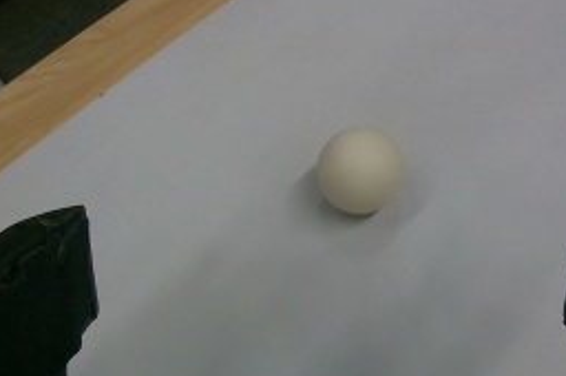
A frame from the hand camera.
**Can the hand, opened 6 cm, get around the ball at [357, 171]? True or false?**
True

